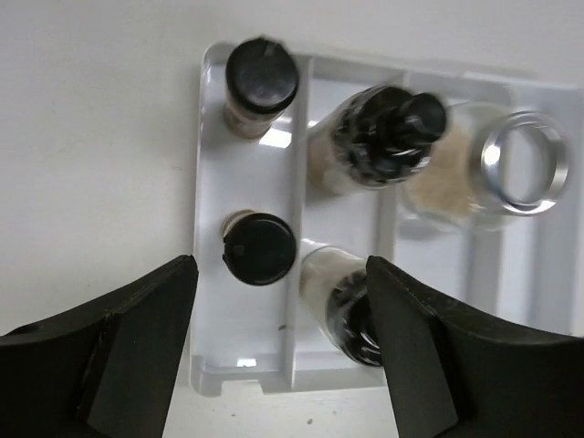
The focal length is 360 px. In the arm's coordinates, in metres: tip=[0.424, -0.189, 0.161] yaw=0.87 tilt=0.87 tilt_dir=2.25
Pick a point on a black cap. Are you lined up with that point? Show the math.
Black cap: at (260, 242)
Going straight down, the gripper lands at: (265, 250)
Gap right in the picture ≈ -0.002 m
Gap up in the picture ≈ 0.004 m
Picture right, in the arm's axes = (cos(yaw), sin(yaw)) = (cos(0.87), sin(0.87)) = (0.645, 0.764)
Picture up, in the arm's axes = (-sin(yaw), cos(yaw)) = (-0.764, 0.645)
Move = gap right × picture right + gap up × picture up = -0.002 × (0.645, 0.764) + 0.004 × (-0.764, 0.645) = (-0.004, 0.001) m
Target = tip + move = (0.424, -0.189) + (-0.004, 0.001) = (0.420, -0.188) m
Length of the move = √((-0.004)² + 0.001²) = 0.004 m
Lined up (within 0.02 m)? 0.004 < 0.02, so yes
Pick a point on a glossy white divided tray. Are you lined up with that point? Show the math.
Glossy white divided tray: at (252, 333)
Going straight down, the gripper lands at: (265, 250)
Gap right in the picture ≈ 0.001 m
Gap up in the picture ≈ -0.084 m
Picture right, in the arm's axes = (cos(yaw), sin(yaw)) = (cos(0.87), sin(0.87)) = (0.645, 0.764)
Picture up, in the arm's axes = (-sin(yaw), cos(yaw)) = (-0.764, 0.645)
Move = gap right × picture right + gap up × picture up = 0.001 × (0.645, 0.764) + (-0.084) × (-0.764, 0.645) = (0.065, -0.053) m
Target = tip + move = (0.424, -0.189) + (0.065, -0.053) = (0.489, -0.242) m
Length of the move = √(0.065² + (-0.053)²) = 0.084 m
Lined up (within 0.02 m)? 0.084 ≥ 0.02, so no
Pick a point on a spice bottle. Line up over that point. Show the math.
Spice bottle: at (374, 141)
Going straight down, the gripper lands at: (265, 250)
Gap right in the picture ≈ 0.060 m
Gap up in the picture ≈ 0.058 m
Picture right, in the arm's axes = (cos(yaw), sin(yaw)) = (cos(0.87), sin(0.87)) = (0.645, 0.764)
Picture up, in the arm's axes = (-sin(yaw), cos(yaw)) = (-0.764, 0.645)
Move = gap right × picture right + gap up × picture up = 0.060 × (0.645, 0.764) + 0.058 × (-0.764, 0.645) = (-0.006, 0.083) m
Target = tip + move = (0.424, -0.189) + (-0.006, 0.083) = (0.418, -0.106) m
Length of the move = √((-0.006)² + 0.083²) = 0.083 m
Lined up before moving (within 0.02 m)? 0.083 ≥ 0.02, so no
